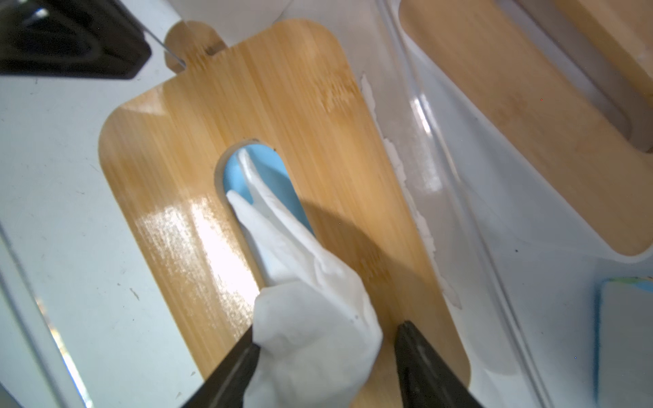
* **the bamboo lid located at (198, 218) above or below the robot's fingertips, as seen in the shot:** Above.
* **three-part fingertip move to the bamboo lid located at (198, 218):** Left 5.5 cm; up 4.0 cm; forward 1.9 cm.
